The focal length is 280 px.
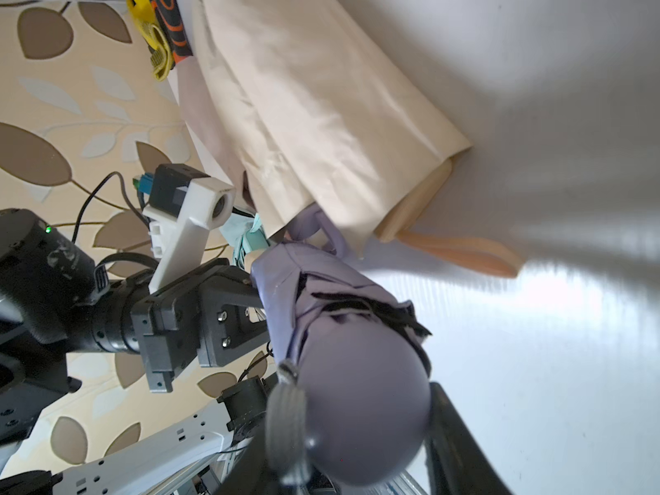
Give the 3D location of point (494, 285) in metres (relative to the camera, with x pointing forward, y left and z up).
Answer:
(0.113, -0.071, -0.015)

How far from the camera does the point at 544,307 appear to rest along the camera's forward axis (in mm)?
98

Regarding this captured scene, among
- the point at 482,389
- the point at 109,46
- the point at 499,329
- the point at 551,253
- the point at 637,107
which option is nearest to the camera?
the point at 637,107

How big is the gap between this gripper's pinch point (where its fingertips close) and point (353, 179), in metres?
0.074

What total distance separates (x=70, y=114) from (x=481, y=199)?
2.708ft

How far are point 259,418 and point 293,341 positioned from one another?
0.026 m

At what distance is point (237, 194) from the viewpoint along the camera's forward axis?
260 mm

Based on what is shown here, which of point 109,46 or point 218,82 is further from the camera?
point 109,46

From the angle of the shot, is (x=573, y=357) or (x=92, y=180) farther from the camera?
(x=92, y=180)

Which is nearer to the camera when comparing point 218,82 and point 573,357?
point 573,357

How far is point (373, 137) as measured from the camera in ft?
0.316

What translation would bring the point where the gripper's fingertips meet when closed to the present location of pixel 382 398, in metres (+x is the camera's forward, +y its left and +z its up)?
(-0.019, -0.003, 0.010)

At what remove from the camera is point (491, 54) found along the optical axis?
7.9 cm

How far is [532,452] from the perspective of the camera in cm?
13.1

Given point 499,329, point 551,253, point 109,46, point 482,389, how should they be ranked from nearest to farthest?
point 551,253, point 499,329, point 482,389, point 109,46

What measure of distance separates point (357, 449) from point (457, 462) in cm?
2.5

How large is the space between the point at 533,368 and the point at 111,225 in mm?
805

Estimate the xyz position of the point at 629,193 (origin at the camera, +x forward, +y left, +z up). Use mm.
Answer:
(66, -81, 14)

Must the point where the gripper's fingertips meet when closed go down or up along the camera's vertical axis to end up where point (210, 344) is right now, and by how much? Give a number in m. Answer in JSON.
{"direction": "down", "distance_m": 0.026}

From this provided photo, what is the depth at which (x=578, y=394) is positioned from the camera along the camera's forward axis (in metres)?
0.099

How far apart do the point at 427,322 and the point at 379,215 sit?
0.089m

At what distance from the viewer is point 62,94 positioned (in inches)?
24.50

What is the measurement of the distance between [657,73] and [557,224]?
0.042 metres

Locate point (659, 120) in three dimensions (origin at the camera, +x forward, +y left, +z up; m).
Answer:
(0.056, -0.078, 0.028)

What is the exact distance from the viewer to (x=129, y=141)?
67.9 cm

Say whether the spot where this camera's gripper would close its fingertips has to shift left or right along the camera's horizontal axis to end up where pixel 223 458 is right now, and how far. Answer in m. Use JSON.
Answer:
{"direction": "left", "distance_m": 0.036}

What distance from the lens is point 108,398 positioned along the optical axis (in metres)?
0.729
